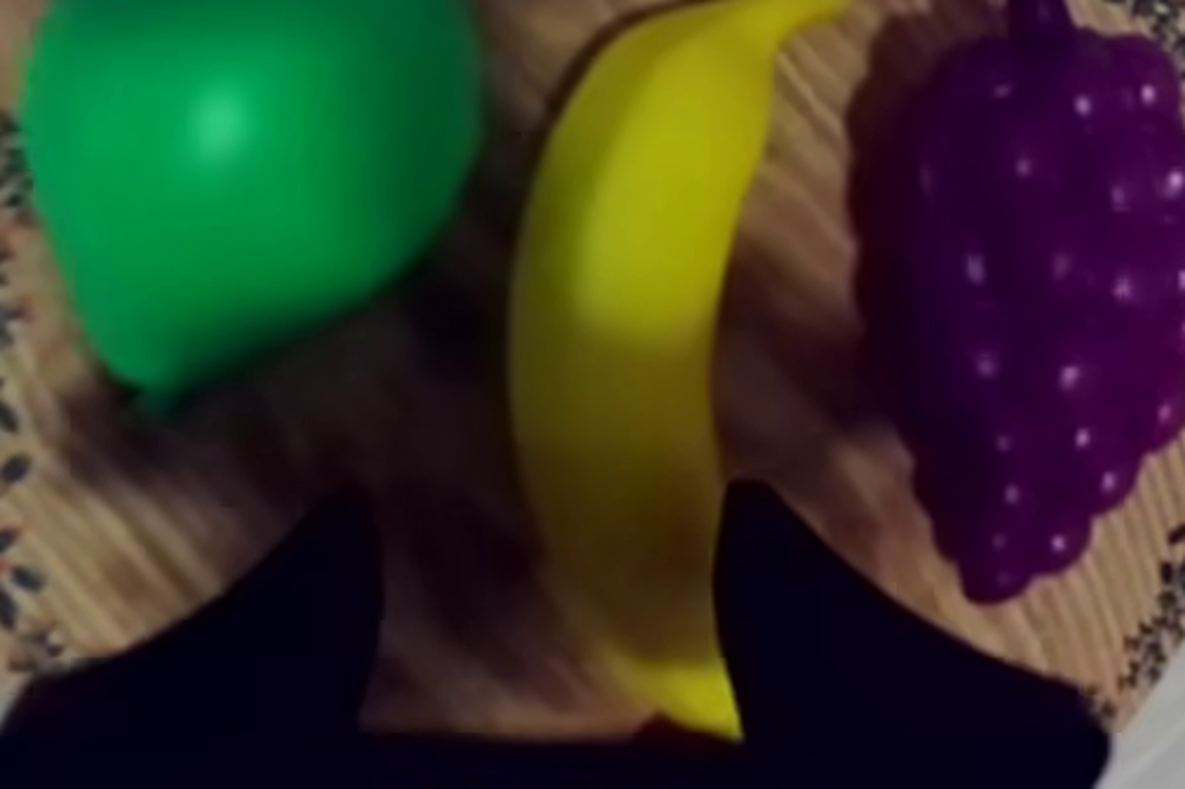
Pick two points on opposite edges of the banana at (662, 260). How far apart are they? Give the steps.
Actual span ≈ 10.6 cm
Endpoints: (605, 643), (701, 0)
Span in the image = √((701 - 605)² + (643 - 0)²) = 650 px
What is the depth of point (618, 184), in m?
0.128
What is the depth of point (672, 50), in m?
0.132
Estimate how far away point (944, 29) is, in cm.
15.9
